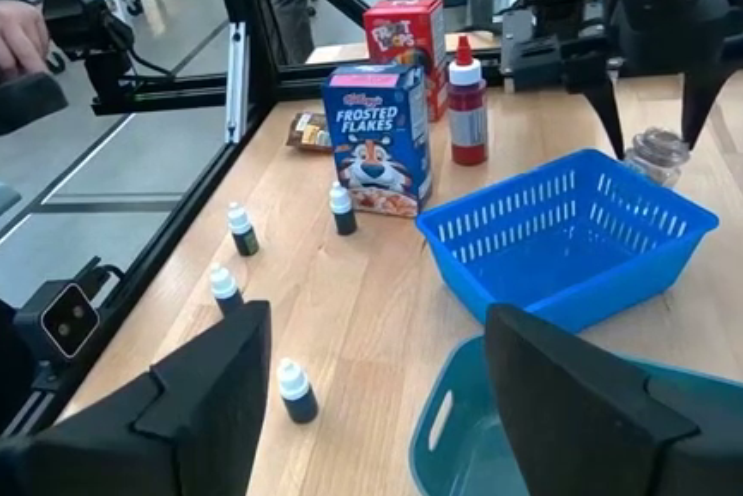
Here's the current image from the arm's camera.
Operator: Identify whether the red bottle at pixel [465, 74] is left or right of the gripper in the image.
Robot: Right
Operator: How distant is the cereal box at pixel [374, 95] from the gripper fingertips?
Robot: Approximately 0.341 metres
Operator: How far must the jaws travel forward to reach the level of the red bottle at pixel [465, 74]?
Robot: Approximately 0.402 metres
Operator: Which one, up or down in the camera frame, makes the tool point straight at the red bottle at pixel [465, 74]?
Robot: Up
